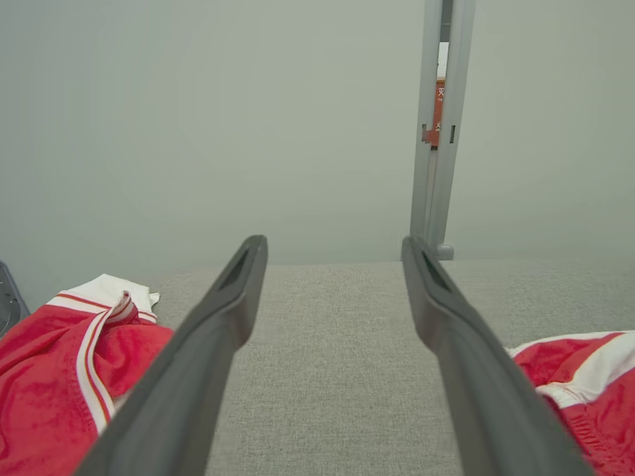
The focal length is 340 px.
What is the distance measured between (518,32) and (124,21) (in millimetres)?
691

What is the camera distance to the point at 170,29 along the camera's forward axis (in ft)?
1.893

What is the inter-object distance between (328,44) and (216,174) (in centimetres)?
33.0

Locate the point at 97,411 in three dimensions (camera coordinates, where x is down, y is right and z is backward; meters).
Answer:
(0.126, -0.159, -0.244)

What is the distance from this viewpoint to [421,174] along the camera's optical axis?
2.243ft

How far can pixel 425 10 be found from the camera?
0.555 m

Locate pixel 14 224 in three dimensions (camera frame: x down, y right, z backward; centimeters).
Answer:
(-3.0, -68.5, -75.1)

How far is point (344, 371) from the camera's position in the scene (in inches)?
10.97

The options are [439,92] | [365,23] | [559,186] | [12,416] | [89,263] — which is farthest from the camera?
[89,263]

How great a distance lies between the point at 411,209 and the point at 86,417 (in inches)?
24.92

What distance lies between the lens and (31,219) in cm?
74.4

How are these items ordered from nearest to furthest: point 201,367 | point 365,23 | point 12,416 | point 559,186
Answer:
point 201,367 → point 12,416 → point 365,23 → point 559,186

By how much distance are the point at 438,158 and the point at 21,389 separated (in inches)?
26.73

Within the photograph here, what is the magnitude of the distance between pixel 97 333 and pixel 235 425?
5.16 inches

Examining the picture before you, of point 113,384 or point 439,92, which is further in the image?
point 439,92

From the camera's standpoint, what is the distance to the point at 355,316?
33.9 centimetres

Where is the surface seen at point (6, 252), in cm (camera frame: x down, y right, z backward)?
(3.4, -73.4, -78.3)

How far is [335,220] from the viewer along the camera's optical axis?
0.732 meters

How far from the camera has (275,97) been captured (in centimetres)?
62.4

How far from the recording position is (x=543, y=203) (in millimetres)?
689

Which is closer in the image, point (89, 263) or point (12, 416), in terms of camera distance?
point (12, 416)

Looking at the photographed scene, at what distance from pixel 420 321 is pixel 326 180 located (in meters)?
0.622

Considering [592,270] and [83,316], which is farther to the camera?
[592,270]
